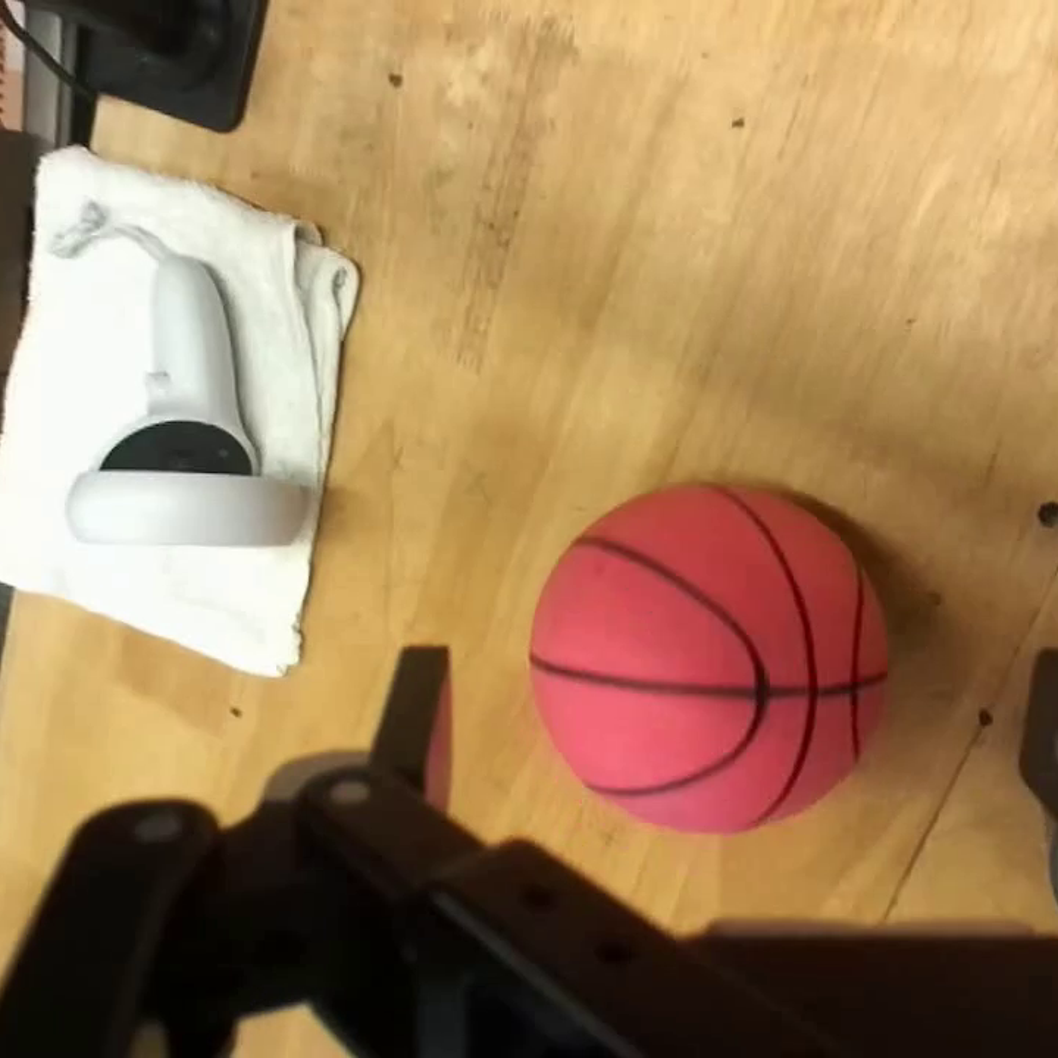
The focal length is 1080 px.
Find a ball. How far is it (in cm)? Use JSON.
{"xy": [710, 657], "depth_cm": 31.4}
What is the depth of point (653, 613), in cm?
31.8
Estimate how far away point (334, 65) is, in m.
0.448
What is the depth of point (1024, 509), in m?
0.375
